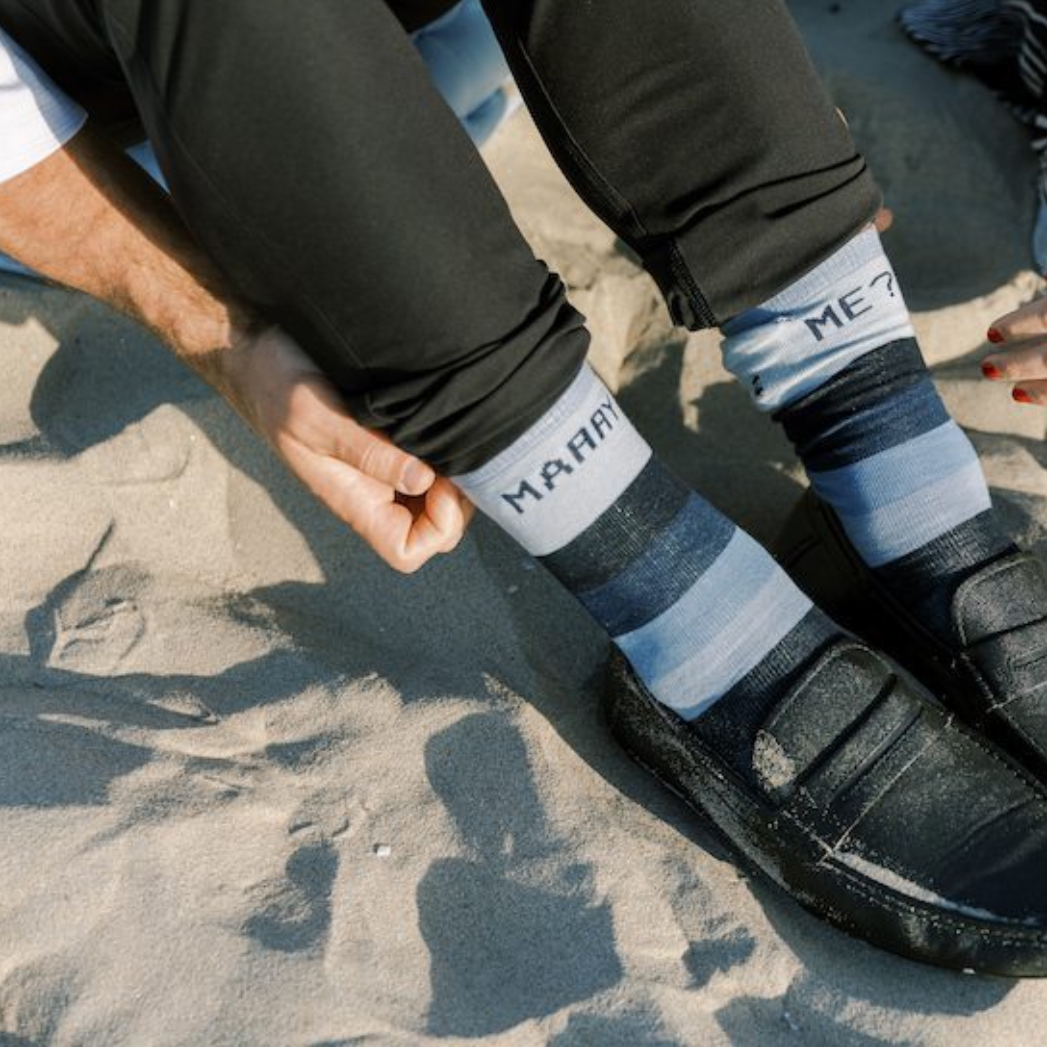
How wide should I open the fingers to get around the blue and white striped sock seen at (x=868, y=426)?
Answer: 7.2 centimetres
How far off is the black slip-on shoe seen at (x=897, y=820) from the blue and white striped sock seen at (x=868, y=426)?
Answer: 19.0 centimetres
